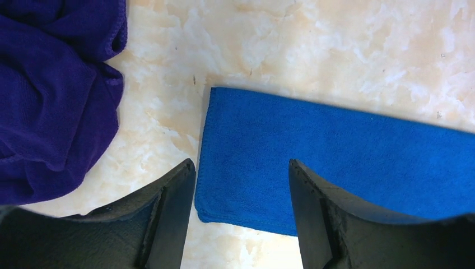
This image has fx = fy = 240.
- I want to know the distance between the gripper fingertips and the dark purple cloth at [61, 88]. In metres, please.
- 0.162m from the fingertips.
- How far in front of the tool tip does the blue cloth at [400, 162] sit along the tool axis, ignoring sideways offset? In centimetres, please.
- 6.6cm in the pointing direction.
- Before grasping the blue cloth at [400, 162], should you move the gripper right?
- yep
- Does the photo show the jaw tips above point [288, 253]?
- Yep.
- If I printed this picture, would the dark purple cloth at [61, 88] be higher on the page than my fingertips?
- Yep.
